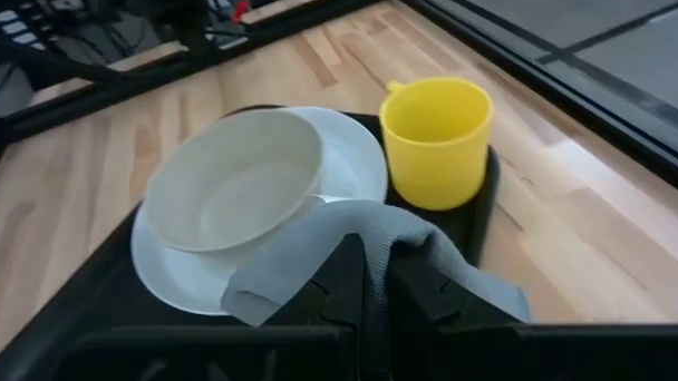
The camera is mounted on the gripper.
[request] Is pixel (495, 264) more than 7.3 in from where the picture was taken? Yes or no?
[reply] yes
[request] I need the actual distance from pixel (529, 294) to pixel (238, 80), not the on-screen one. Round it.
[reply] about 20 in
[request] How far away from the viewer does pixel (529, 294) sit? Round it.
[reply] about 10 in
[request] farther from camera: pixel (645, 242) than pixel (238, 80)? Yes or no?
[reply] no
